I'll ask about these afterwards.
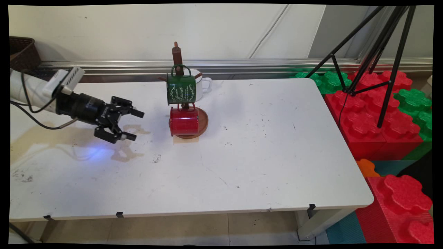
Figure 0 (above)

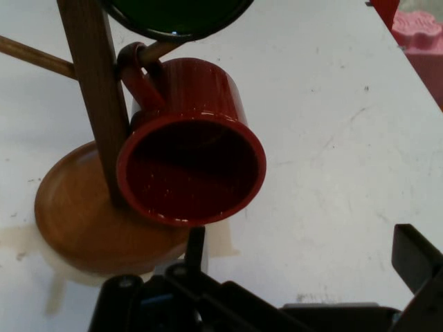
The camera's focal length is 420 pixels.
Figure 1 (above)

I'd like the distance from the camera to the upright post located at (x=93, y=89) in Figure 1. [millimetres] Approx. 266 mm.
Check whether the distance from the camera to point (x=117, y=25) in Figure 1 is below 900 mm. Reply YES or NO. YES.
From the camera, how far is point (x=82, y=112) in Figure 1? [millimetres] Approx. 466 mm.
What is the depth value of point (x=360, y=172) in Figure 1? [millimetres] Approx. 402 mm.
